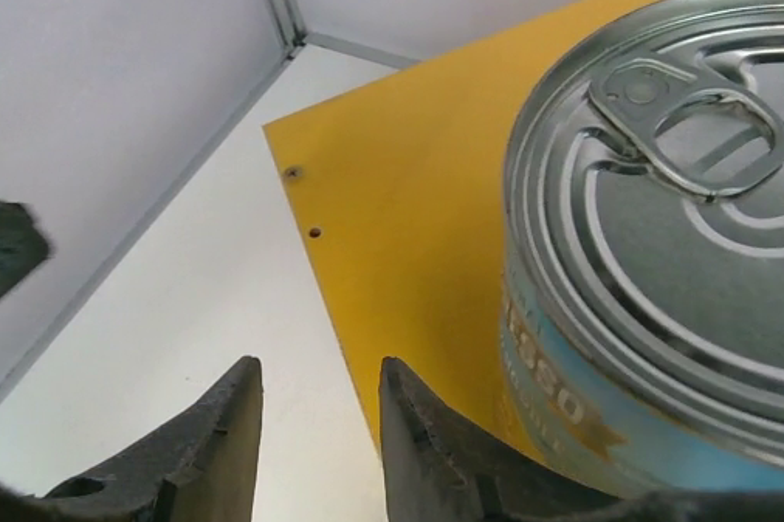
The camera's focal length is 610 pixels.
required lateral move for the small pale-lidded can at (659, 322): right
